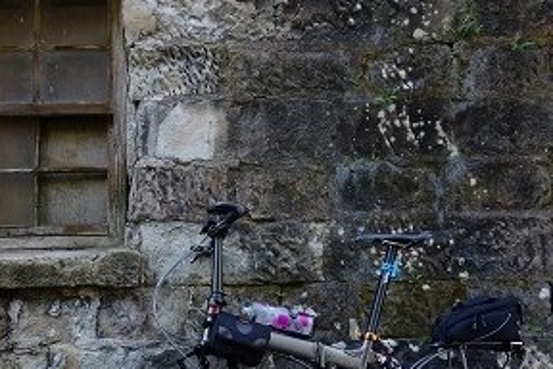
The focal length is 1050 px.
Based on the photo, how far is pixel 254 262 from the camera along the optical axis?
4.86 meters

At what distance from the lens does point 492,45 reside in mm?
5113

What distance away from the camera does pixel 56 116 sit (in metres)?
5.06

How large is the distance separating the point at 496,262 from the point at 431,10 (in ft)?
3.98

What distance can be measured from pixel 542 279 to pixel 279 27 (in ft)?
5.55

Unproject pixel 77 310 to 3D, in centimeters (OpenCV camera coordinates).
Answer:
(-91, 58, 476)

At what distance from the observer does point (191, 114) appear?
16.0 ft

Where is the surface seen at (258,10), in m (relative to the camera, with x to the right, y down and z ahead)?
(-0.09, -0.81, 4.98)

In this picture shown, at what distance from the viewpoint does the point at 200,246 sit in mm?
4563

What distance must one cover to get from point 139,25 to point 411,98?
1.31 m

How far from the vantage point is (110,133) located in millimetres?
5115

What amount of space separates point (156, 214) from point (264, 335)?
34.0 inches

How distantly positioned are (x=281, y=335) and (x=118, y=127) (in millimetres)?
1377

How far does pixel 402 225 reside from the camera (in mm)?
4960

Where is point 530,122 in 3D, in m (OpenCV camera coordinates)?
(1.18, -0.29, 5.11)

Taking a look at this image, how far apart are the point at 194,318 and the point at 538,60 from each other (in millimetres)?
2017

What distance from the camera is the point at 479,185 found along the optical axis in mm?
5039

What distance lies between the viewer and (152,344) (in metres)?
4.78
